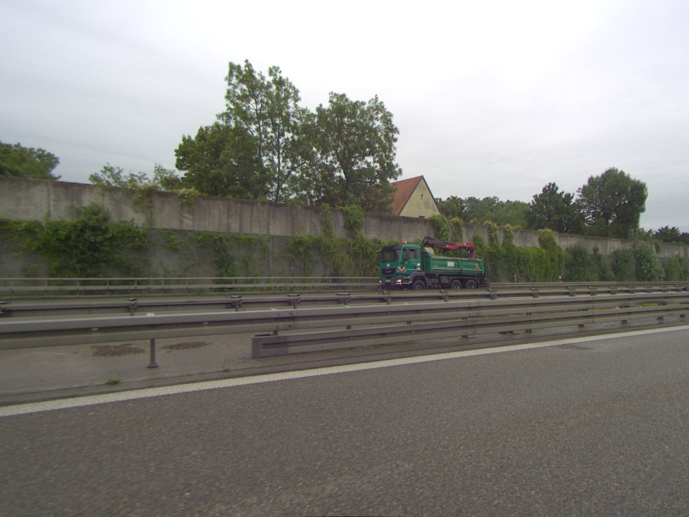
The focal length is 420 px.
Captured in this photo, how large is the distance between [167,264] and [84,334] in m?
22.1

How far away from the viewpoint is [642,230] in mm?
70101

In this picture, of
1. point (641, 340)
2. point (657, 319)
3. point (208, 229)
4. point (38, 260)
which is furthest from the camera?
point (208, 229)

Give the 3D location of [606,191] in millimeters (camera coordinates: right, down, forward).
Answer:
(41380, -10187, 66350)

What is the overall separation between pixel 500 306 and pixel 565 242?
163ft

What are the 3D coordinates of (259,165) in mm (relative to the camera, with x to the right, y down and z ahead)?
(-6195, -6511, 30983)

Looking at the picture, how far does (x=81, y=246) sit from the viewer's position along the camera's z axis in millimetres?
22997

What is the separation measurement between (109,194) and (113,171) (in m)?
53.9

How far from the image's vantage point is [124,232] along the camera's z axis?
2419 cm

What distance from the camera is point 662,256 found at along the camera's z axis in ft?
207

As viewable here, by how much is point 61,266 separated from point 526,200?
7259cm

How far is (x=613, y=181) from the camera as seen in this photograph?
63598 mm

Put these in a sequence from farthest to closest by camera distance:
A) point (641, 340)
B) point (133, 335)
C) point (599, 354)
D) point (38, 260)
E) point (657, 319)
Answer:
point (38, 260) > point (657, 319) > point (641, 340) > point (599, 354) > point (133, 335)

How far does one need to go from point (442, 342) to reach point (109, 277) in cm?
2193

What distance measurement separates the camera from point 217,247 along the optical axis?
27.5 m

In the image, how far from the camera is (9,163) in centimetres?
2969

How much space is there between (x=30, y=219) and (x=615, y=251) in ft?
207

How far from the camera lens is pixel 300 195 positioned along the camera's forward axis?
33.1m

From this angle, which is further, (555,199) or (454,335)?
(555,199)

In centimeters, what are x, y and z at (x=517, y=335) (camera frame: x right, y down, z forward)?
(365, 156, 888)

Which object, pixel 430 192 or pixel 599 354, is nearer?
pixel 599 354

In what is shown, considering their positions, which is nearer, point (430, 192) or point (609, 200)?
point (430, 192)

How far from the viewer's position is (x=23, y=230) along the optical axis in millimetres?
22085
